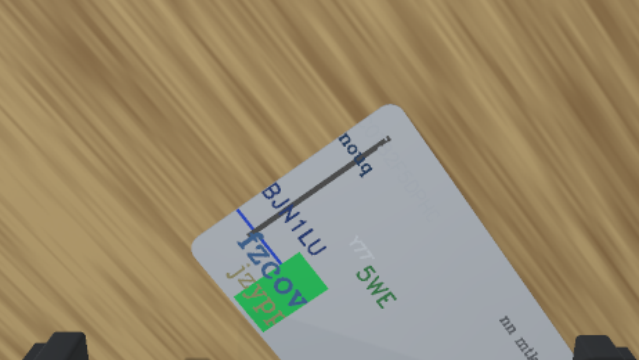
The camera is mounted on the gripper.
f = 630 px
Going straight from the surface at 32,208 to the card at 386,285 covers 3 inches.
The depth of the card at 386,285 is 5 inches.
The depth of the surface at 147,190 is 5 inches.
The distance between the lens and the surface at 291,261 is 5 inches.
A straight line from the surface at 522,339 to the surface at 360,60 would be 3 inches long.
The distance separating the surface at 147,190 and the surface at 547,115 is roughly 3 inches.
